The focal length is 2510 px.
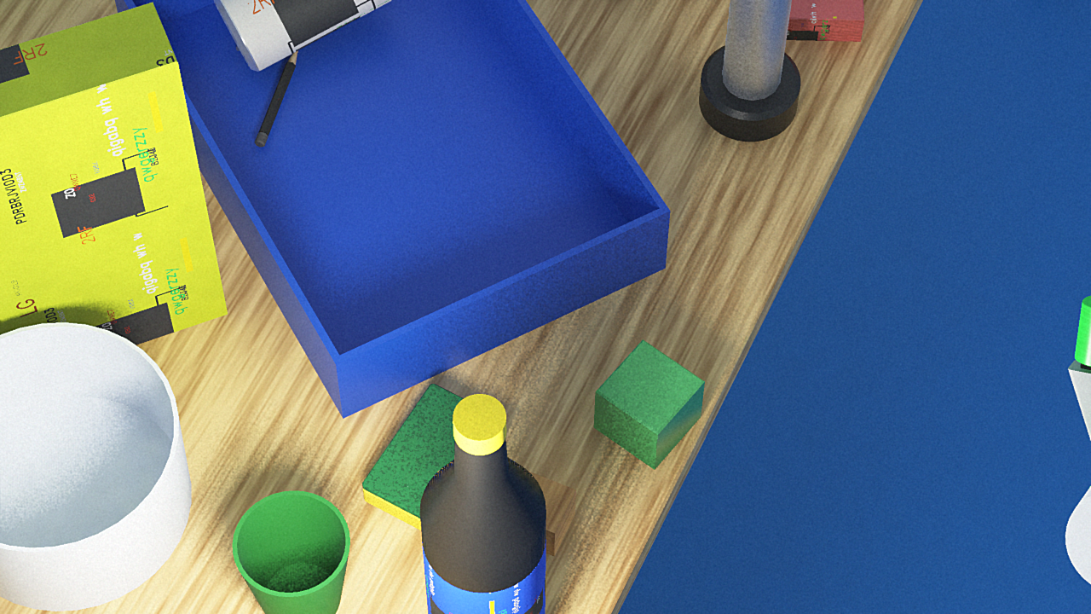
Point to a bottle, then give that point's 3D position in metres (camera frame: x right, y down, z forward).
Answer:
[483,523], at (-0.036, 0.126, 1.468)

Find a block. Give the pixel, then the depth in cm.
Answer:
[649,404], 169.8 cm

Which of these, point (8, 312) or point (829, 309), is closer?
point (8, 312)

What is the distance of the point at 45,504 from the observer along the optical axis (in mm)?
1712

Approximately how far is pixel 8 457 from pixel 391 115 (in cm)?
38.6

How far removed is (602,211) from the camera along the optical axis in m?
1.84

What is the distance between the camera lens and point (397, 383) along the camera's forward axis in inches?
68.96

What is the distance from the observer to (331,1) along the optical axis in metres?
1.85

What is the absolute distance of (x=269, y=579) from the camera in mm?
1682

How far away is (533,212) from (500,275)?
59 millimetres

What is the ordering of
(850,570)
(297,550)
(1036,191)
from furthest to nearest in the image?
(1036,191) > (850,570) > (297,550)

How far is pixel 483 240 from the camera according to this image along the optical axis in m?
1.83

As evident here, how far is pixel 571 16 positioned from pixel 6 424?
53.5 cm

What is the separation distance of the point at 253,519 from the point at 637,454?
0.903 ft

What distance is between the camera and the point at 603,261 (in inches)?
69.42

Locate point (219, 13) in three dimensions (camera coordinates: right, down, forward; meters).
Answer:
(-0.251, -0.226, 1.934)

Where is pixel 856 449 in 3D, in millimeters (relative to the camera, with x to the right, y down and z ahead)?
(330, 152, 2672)

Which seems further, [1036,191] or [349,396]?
[1036,191]

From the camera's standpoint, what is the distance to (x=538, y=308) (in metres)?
1.77
